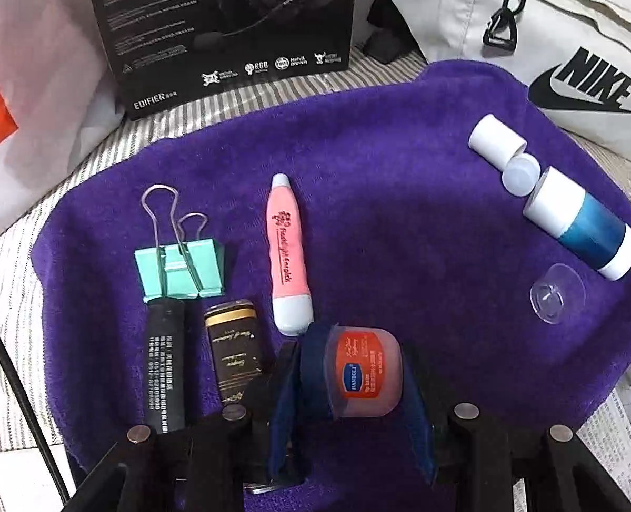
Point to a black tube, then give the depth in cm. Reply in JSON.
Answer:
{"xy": [164, 367], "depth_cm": 11.9}

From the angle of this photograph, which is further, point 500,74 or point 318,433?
point 500,74

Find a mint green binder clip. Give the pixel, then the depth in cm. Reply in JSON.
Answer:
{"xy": [179, 267], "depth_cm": 13.9}

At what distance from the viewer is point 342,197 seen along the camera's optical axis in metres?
0.18

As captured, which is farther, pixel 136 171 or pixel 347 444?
pixel 136 171

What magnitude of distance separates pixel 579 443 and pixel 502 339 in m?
0.08

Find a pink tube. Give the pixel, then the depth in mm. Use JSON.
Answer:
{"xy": [288, 256], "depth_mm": 143}

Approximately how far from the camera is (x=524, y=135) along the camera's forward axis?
19.7cm

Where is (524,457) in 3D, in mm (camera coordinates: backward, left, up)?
(-56, -51, -50)

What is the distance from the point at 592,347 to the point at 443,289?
9.5 cm

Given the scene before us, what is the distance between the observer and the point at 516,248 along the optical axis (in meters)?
0.16

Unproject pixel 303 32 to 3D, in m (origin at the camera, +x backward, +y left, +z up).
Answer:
(-0.229, 0.015, 0.191)

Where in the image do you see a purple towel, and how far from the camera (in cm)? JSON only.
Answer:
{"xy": [396, 198], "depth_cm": 17.6}

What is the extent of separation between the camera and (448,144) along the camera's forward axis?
202mm

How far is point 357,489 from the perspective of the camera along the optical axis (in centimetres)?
10.1

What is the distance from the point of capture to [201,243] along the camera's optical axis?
0.14m

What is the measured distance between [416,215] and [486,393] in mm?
99

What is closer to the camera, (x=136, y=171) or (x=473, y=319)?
(x=473, y=319)

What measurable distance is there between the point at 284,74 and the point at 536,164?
8.71 inches

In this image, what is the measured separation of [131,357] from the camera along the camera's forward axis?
0.430 ft

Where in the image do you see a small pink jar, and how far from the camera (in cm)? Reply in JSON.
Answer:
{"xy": [364, 371], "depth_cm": 10.5}

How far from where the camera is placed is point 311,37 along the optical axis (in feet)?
0.77
